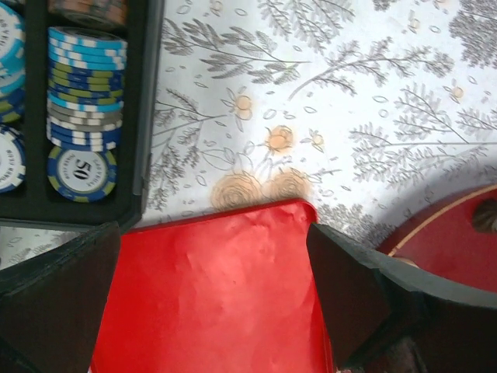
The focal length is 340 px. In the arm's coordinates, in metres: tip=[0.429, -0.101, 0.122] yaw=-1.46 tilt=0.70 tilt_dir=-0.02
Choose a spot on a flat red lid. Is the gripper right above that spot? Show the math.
Flat red lid: at (214, 311)
Where the gripper would land: (199, 189)
Gap right in the image ≈ 0.013 m
Gap up in the image ≈ -0.104 m
Image right, in the arm's axes = (cos(yaw), sin(yaw)) = (cos(-1.46), sin(-1.46)) = (0.111, -0.994)
Image up, in the arm's axes = (-sin(yaw), cos(yaw)) = (0.994, 0.111)
Move = gap right × image right + gap up × image up = 0.013 × (0.111, -0.994) + (-0.104) × (0.994, 0.111) = (-0.102, -0.024) m
New position = tip + move = (0.429, -0.101) + (-0.102, -0.024) = (0.327, -0.125) m
Distance to move = √((-0.102)² + (-0.024)²) = 0.105 m
Lined up (within 0.02 m)? 0.105 ≥ 0.02, so no
